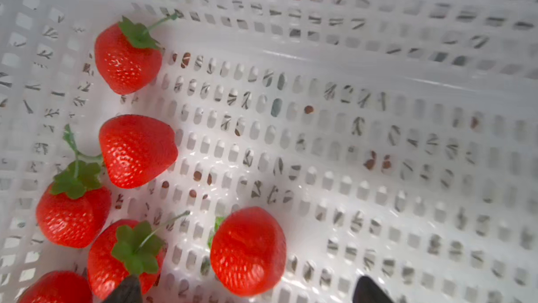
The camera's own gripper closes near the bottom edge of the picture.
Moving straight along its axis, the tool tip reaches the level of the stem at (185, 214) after 8.1 centimetres.
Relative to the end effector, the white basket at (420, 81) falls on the right.
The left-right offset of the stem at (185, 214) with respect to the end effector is 4.2 centimetres left.
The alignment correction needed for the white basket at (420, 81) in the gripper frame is 9.3 centimetres right and 3.4 centimetres up.
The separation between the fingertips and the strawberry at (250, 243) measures 5.0 centimetres.
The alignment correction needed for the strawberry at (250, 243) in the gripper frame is 0.1 centimetres left and 2.6 centimetres down.
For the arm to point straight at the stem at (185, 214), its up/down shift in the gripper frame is 4.3 centimetres down.
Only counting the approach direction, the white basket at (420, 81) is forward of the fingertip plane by 9.6 centimetres.
